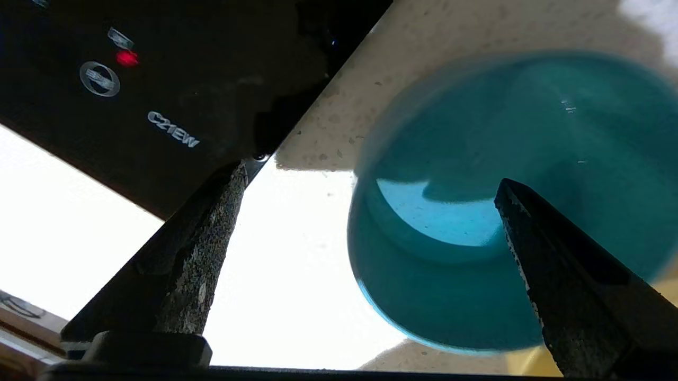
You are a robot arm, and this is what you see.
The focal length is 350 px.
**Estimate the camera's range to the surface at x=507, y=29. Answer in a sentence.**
The camera is separated from the surface at x=507, y=29 by 13.9 cm.

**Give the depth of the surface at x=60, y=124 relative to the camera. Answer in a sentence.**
The camera sees the surface at x=60, y=124 at a depth of 14.5 cm.

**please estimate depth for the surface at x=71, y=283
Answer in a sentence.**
From where the picture was taken, the surface at x=71, y=283 is about 18.5 cm away.

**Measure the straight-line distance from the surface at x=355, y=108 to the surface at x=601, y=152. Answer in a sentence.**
Measured point to point, the surface at x=355, y=108 and the surface at x=601, y=152 are 10.3 cm apart.

